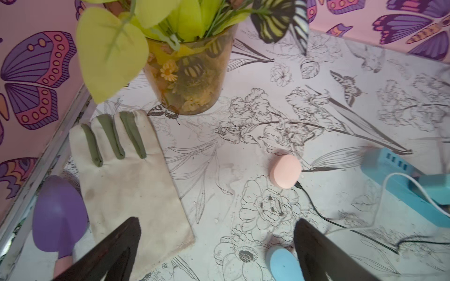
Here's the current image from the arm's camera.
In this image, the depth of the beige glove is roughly twenty-six centimetres.
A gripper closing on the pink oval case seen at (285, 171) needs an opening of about five centimetres.
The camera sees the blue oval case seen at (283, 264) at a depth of twenty-two centimetres.
